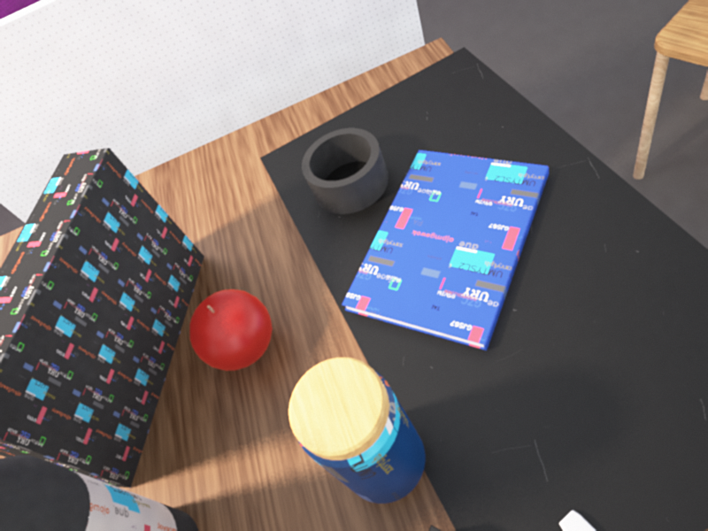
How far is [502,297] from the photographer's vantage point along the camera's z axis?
52.2 cm

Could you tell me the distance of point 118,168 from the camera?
541 millimetres

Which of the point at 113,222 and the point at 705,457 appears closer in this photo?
the point at 705,457

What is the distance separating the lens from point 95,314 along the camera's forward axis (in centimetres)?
50.1

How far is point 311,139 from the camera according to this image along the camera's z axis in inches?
29.42

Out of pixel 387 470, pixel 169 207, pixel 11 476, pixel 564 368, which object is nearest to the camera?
pixel 11 476

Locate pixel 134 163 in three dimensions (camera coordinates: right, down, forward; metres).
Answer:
(-0.386, -0.180, 0.959)

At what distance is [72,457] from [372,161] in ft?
1.37

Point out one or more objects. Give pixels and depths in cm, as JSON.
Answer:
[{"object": "jar", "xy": [357, 429], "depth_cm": 35.0}, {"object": "box", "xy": [90, 319], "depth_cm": 49.5}, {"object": "book", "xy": [450, 246], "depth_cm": 57.0}]

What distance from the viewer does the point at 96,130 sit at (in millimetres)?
892

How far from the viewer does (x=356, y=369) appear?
374mm

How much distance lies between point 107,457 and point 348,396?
281 mm

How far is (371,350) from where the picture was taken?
21.34 inches

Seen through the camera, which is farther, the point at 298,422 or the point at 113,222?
the point at 113,222

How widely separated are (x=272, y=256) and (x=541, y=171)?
1.052 ft

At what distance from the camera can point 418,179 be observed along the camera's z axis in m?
0.64

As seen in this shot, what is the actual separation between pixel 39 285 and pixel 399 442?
1.036 ft

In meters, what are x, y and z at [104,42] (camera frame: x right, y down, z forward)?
(-0.364, -0.326, 0.795)
